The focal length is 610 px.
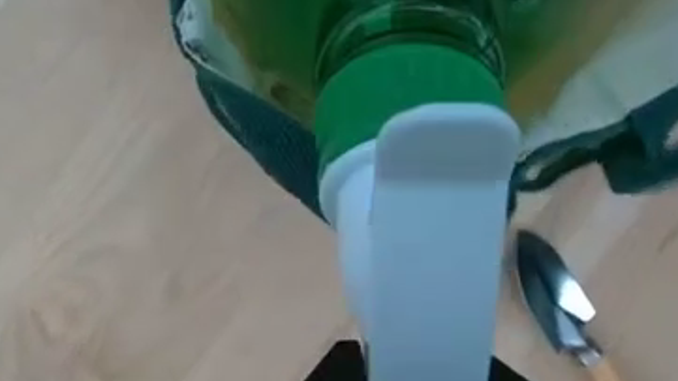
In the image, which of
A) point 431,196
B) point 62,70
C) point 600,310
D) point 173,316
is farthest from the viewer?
point 600,310

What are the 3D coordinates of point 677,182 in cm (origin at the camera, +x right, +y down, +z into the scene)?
(16.8, -0.3, 30.5)

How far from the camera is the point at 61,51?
234 millimetres

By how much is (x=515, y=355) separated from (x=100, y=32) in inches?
9.51

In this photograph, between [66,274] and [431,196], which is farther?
[66,274]

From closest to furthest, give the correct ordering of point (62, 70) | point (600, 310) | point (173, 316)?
1. point (62, 70)
2. point (173, 316)
3. point (600, 310)

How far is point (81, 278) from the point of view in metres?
0.253

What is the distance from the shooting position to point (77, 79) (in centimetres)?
23.7

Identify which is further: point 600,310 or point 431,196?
point 600,310

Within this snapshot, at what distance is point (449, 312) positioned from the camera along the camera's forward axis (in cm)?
7.1

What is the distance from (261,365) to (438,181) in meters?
0.234

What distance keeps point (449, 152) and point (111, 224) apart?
0.215 metres

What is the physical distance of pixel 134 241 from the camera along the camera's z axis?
0.255 m

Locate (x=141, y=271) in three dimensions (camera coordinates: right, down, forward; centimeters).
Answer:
(-8.5, 3.5, 25.8)

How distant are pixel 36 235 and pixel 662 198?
0.291 m

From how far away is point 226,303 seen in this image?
269 millimetres

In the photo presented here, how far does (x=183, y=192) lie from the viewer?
10.03 inches

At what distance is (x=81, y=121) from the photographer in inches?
9.47

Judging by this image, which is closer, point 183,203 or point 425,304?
point 425,304

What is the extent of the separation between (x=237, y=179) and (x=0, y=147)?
9.2 centimetres

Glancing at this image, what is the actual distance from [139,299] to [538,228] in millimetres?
188

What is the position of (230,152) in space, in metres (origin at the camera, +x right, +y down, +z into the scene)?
(-0.045, -0.015, 0.255)

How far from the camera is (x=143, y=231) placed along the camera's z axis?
0.836 ft
